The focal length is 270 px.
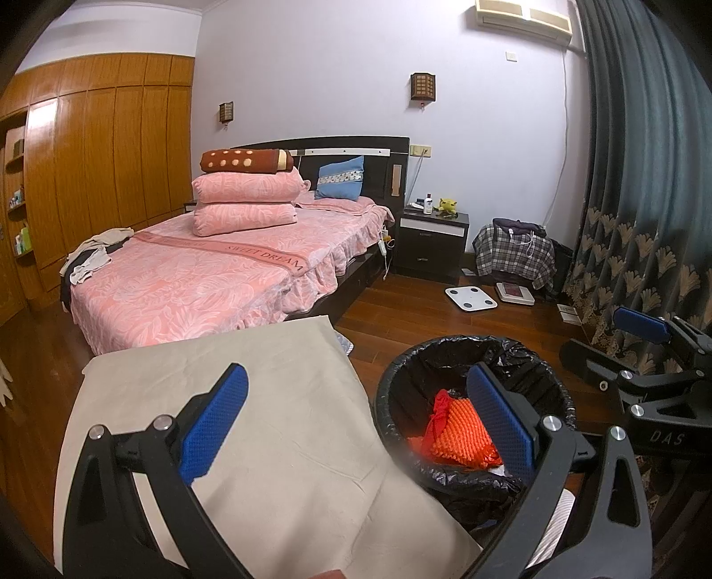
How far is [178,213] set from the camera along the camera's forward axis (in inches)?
116.34

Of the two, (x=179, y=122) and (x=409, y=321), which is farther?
(x=179, y=122)

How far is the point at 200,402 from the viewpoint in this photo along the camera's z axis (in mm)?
82

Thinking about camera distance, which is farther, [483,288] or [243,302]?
[483,288]

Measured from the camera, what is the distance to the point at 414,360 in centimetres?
48.1

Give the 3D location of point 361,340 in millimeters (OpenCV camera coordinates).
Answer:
(16, 236, 1365)

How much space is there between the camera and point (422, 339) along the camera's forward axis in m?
1.375

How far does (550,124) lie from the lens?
143.8cm

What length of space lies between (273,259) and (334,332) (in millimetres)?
597

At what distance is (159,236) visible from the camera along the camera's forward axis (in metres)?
1.395

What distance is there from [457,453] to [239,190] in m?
1.464

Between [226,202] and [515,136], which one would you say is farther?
[515,136]

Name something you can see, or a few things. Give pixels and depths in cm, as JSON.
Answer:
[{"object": "bin", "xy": [401, 378], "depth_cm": 44.7}, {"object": "orange netting", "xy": [459, 432], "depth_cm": 38.7}]

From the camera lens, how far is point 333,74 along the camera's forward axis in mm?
1880

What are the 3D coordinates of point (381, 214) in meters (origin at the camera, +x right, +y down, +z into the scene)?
(0.170, -0.574, 1.950)

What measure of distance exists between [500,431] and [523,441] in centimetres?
1.6

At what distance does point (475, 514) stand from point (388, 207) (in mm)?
2131

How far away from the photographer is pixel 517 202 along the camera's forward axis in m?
1.813
